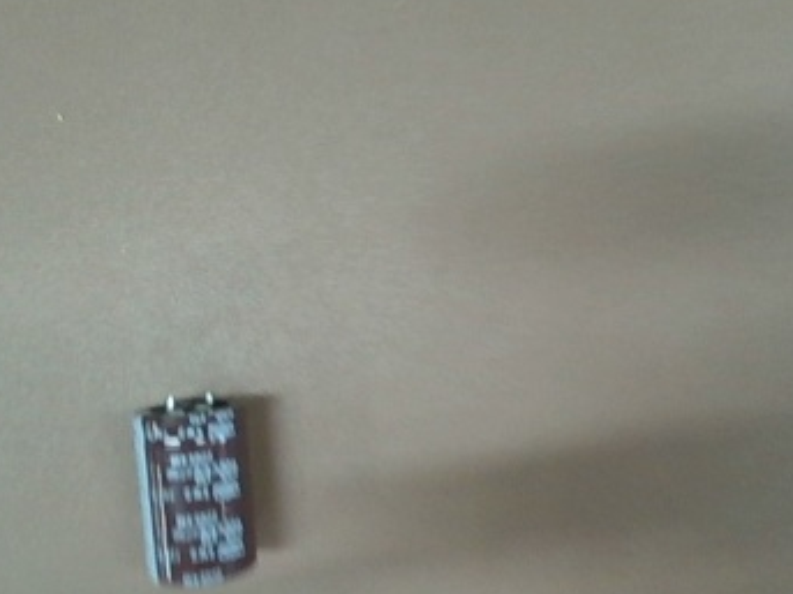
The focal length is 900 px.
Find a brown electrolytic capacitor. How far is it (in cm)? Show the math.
Location: (188, 440)
Edges: (185, 401), (205, 585)
Size in the image = √((205 - 185)² + (585 - 401)²) = 185 px
Real size ≈ 5.0 cm
Depth = focal length · real size / size in the image = 900 · 5.0 / 185 = 24.3 cm
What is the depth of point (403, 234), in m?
0.247
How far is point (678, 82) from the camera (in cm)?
23.6
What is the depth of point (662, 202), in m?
0.241
